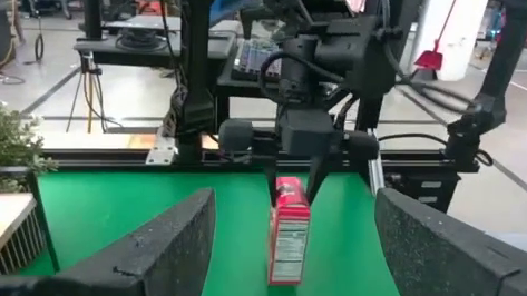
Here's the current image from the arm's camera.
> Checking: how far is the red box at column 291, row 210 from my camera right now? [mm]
approximately 427 millimetres
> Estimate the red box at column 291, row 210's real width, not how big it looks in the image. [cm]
approximately 4.6 centimetres
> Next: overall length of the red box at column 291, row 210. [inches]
approximately 5.8 inches
